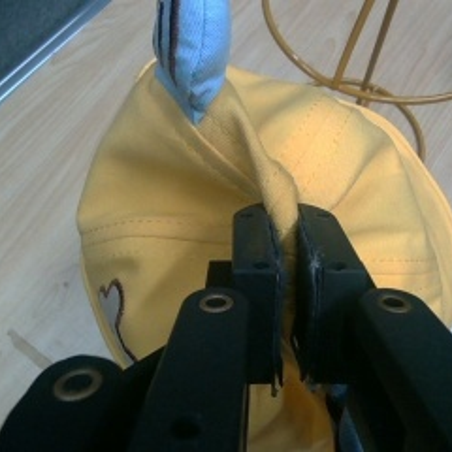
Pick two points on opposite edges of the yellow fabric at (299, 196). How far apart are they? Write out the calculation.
Real size ≈ 14.4 cm
Edge pixels: (77, 224), (432, 180)
Size in pixels = √((432 − 77)² + (224 − 180)²) = 358 px
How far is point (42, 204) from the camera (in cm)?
40.7
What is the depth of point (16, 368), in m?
0.356
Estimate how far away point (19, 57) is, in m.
1.223
